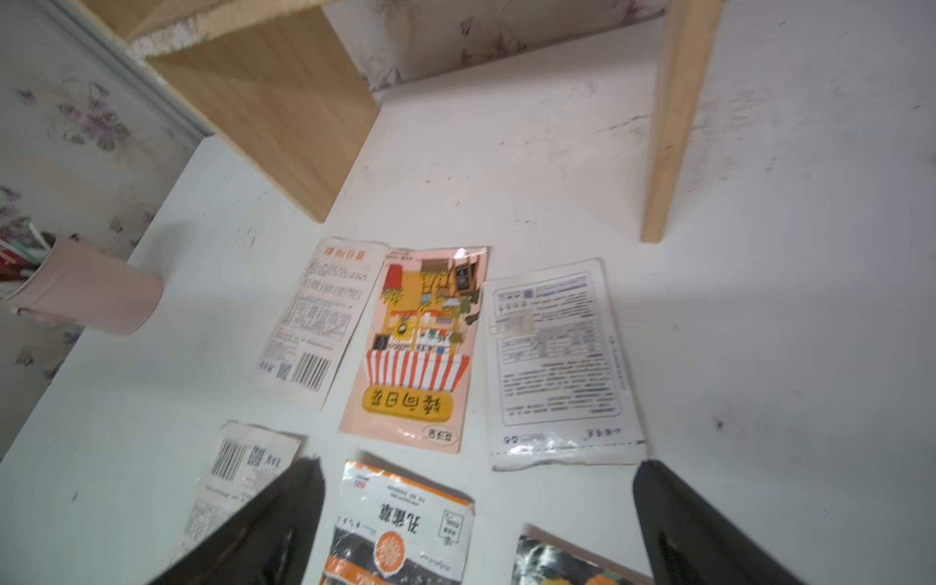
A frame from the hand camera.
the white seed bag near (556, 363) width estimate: 106 mm
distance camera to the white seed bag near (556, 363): 256 mm
